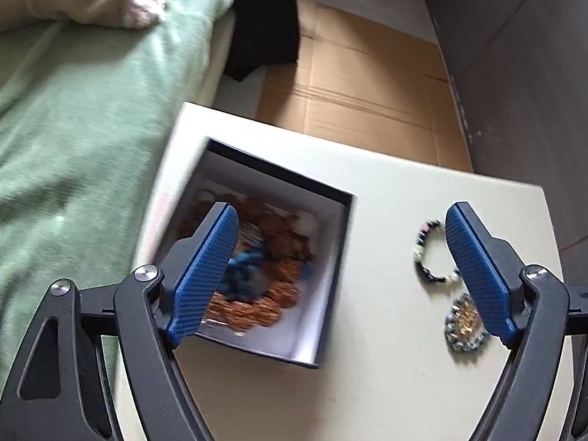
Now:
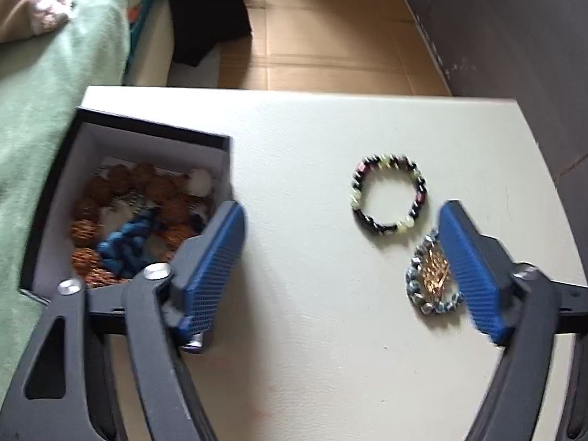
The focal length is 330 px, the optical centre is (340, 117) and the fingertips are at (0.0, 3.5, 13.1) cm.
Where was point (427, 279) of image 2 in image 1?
[461, 324]
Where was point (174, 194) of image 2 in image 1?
[285, 231]
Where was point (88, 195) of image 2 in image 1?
[196, 217]
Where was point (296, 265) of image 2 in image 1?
[366, 301]
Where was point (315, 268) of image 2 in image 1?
[381, 305]
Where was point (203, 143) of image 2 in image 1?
[320, 192]
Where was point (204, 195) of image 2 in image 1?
[310, 235]
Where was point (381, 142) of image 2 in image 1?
[440, 208]
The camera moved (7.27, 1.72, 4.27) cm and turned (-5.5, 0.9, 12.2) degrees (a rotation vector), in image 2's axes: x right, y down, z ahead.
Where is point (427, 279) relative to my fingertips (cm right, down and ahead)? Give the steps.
In image 1: (461, 324)
Lens distortion: too large to triangulate
Estimated depth ≈ 20.2 cm
Right of the camera ≈ 6.0 cm
Down from the camera ≈ 11.1 cm
From the fingertips = (right, down, depth) - fingertips = (6.0, 11.1, 20.2) - (0.0, 3.5, 13.1) = (6.0, 7.6, 7.1) cm
Between the fingers? no
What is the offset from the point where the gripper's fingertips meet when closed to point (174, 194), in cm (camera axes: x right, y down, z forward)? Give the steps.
In image 1: (285, 231)
Lens distortion: too large to triangulate
Estimated depth ≈ 17.6 cm
Right of the camera ≈ -9.9 cm
Down from the camera ≈ 4.5 cm
From the fingertips = (right, down, depth) - fingertips = (-9.9, 4.5, 17.6) - (0.0, 3.5, 13.1) = (-9.9, 1.0, 4.5) cm
Between the fingers? no
